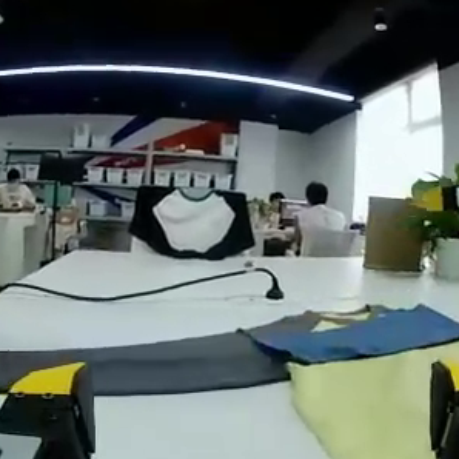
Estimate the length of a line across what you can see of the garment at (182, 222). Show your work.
Real span ~ 46.4 cm
Endpoints: (133, 219), (251, 228)
Span in pixels = sqrt((251 - 133)**2 + (228 - 219)**2) = 118 px
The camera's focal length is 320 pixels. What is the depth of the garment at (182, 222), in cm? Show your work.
Depth = focal length * real span / span in pixels = 320 * 46.4 / 118 = 125.8 cm
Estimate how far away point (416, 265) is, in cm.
104.6
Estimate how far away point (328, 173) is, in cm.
538.2
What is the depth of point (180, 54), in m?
3.380
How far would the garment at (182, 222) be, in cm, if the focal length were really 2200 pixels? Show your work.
Depth = focal length * real span / span in pixels = 2200 * 46.4 / 118 = 865.1 cm
